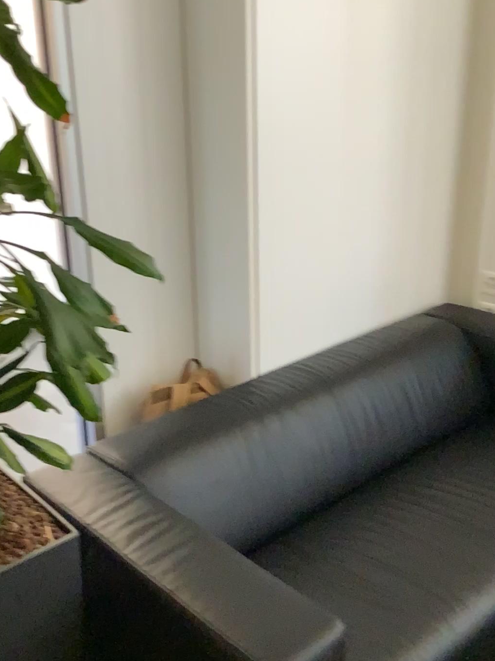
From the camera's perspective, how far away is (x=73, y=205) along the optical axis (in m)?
2.02

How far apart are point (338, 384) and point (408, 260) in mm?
748

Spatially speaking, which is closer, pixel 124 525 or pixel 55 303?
pixel 55 303

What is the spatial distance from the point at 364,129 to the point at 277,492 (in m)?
1.19

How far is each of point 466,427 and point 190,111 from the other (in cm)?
133

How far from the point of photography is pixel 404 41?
251 cm

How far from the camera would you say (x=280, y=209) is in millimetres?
2280

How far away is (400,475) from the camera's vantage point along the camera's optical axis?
2246 millimetres

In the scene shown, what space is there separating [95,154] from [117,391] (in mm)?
719

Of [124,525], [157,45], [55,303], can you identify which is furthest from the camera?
[157,45]

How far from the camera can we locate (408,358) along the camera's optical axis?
251cm

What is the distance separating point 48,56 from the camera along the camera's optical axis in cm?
192

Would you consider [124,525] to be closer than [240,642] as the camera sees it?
No

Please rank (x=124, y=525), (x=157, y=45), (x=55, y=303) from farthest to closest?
(x=157, y=45)
(x=124, y=525)
(x=55, y=303)

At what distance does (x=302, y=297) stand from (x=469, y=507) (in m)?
0.82

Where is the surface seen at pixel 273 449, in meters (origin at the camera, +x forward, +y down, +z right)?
(2.08, 0.32, 0.07)

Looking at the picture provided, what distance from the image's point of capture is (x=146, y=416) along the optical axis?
6.87 ft

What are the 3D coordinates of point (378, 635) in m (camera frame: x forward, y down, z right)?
(1.62, 0.64, 0.27)

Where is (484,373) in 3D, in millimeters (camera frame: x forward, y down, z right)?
(2647, 145, 806)

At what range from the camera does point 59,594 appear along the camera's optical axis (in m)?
1.47

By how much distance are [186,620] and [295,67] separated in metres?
1.51

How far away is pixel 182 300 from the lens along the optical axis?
2.40 m
